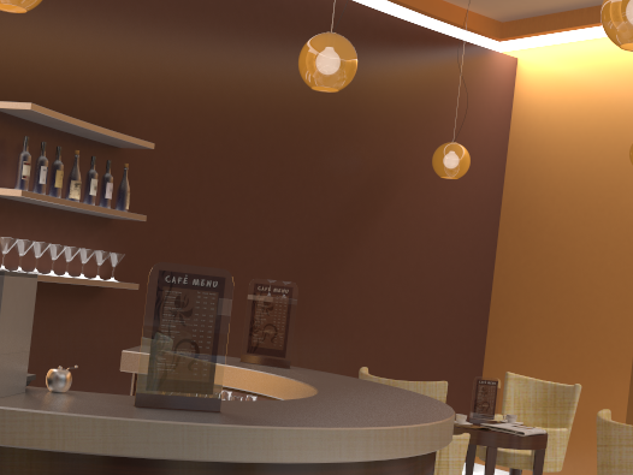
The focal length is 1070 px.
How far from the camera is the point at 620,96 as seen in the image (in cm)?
904

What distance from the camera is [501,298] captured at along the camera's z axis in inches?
383

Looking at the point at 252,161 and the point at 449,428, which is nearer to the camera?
the point at 449,428

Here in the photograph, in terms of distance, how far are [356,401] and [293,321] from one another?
1.26m

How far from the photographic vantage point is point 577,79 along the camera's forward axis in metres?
9.40

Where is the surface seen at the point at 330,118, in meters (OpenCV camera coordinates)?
(0.10, -0.93, 8.42)

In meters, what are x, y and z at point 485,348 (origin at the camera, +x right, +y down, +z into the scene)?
(1.53, 1.01, 9.80)

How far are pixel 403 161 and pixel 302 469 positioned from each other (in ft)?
20.4

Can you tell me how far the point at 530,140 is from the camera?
9710 mm

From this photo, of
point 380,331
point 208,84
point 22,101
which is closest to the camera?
point 22,101

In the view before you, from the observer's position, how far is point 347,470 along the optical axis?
3131mm

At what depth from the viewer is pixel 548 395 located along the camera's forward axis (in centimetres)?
849

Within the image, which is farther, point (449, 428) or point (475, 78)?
point (475, 78)

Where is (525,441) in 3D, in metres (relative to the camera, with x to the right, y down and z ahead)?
(1.39, 1.37, 7.20)

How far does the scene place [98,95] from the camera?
252 inches

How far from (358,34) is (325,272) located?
6.27 feet

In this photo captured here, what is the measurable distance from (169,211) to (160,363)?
418cm

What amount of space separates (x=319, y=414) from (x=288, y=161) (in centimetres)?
491

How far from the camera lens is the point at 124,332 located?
678 cm

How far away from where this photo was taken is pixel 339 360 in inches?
339

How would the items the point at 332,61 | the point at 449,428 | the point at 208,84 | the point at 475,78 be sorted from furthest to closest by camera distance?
the point at 475,78
the point at 208,84
the point at 332,61
the point at 449,428

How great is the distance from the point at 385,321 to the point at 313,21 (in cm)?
254
